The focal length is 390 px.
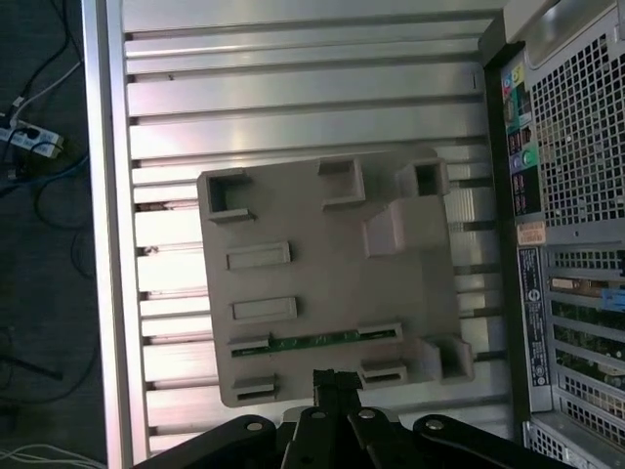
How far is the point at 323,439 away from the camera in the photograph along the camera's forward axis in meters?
0.096

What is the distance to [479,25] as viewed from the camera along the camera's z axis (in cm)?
35.9

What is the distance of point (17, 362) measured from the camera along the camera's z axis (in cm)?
112.2

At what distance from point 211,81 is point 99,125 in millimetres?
109

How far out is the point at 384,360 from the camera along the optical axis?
0.338m

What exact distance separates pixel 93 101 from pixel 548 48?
37.5cm

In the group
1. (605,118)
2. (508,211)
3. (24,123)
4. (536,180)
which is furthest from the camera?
(24,123)

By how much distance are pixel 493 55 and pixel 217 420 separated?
394 millimetres

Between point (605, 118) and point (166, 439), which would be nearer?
point (605, 118)

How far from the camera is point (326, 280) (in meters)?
0.339

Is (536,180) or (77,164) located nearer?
(536,180)

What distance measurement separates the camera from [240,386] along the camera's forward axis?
31.6 cm

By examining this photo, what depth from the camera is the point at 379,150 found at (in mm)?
353

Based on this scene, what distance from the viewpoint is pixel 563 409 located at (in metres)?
0.314

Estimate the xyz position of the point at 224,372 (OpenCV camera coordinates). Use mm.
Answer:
(-75, 114, 333)

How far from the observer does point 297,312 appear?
337 millimetres

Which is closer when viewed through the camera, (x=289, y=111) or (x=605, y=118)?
(x=605, y=118)

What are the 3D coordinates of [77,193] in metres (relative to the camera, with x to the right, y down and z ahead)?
(-0.712, -0.141, 1.172)

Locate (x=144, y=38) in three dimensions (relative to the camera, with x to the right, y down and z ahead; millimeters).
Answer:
(-154, -186, 354)

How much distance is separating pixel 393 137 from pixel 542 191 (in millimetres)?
131

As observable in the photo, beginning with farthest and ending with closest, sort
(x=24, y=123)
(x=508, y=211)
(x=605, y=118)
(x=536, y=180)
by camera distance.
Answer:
(x=24, y=123)
(x=508, y=211)
(x=536, y=180)
(x=605, y=118)

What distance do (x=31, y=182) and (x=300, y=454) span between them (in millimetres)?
1381

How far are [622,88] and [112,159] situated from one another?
37.9 cm
